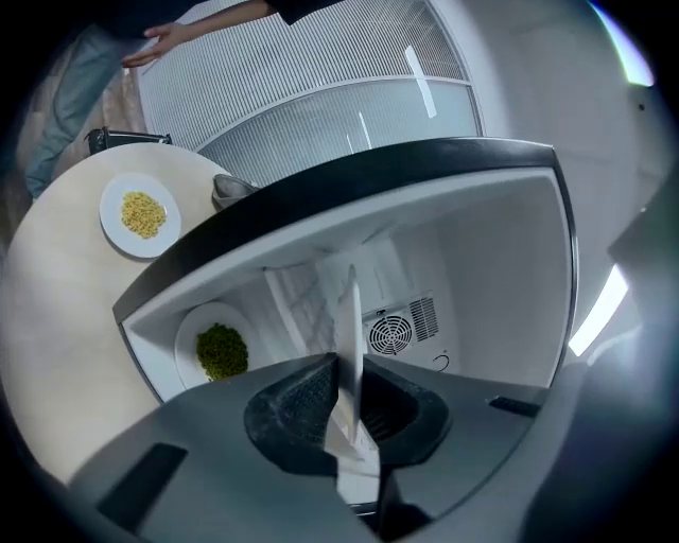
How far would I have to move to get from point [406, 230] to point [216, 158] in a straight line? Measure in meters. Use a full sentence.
The segment joining point [406, 230] and point [216, 158] has a length of 1.201 m.
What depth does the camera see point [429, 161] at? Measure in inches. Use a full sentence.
In camera coordinates, point [429, 161] has a depth of 2.2 in.
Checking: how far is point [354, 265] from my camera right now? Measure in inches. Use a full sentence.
From where the picture was taken, point [354, 265] is about 10.1 in away.
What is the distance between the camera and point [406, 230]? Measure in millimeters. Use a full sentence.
The estimated depth of point [406, 230] from the camera is 245 mm.
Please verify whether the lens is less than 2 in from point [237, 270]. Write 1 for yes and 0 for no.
0
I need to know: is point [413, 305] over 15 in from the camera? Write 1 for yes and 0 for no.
0
